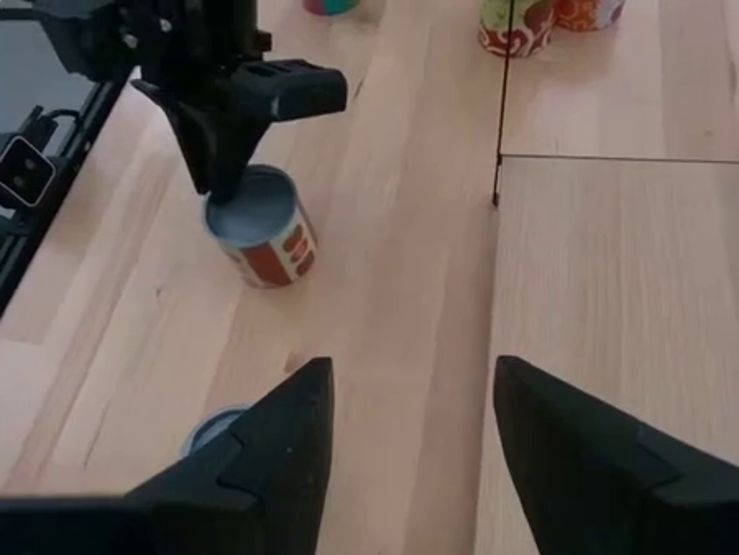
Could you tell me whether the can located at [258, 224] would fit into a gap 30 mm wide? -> No.
